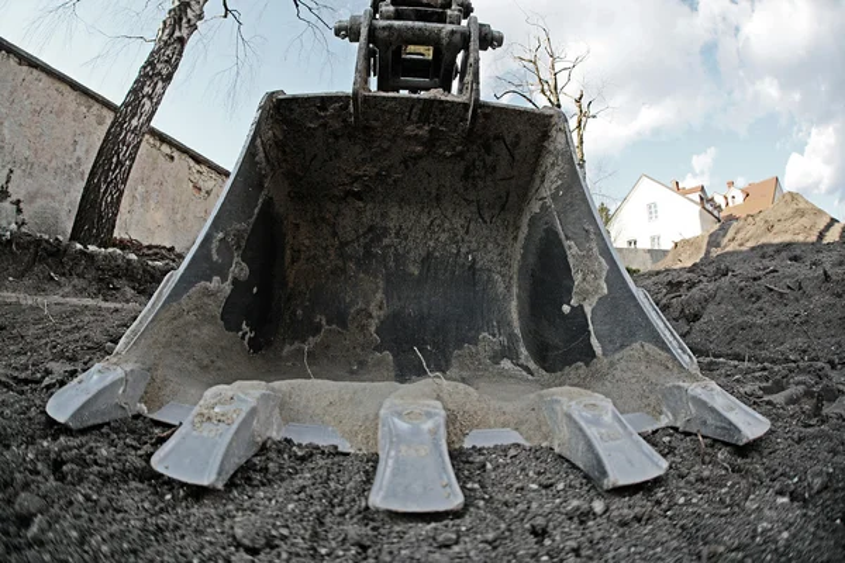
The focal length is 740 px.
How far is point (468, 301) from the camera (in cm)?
139.8
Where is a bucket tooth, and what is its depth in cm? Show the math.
Pixel: (220, 435)
Edge pixels: (164, 473), (276, 394)
Apparent size = √((276 - 164)² + (473 - 394)²) = 137 px
Physical size ≈ 20.0 cm
Depth = focal length × physical size / apparent size = 740 × 20.0 / 137 = 108.0 cm
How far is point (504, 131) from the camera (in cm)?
136.5
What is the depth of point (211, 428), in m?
1.072
